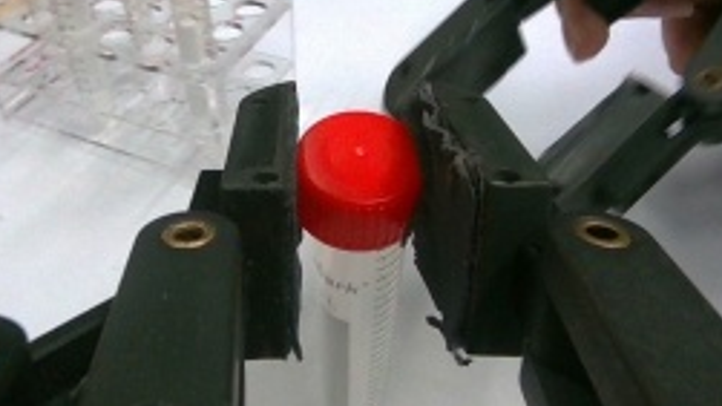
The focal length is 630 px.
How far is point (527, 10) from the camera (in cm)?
16.8
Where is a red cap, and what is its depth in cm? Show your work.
Location: (361, 177)
Opposite edges: (359, 113), (359, 249)
Size in pixels = 249 - 113 = 136 px
Real size ≈ 1.9 cm
Depth = focal length · real size / size in pixels = 630 · 1.9 / 136 = 8.8 cm
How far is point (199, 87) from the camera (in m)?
0.280
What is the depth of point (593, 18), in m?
0.196
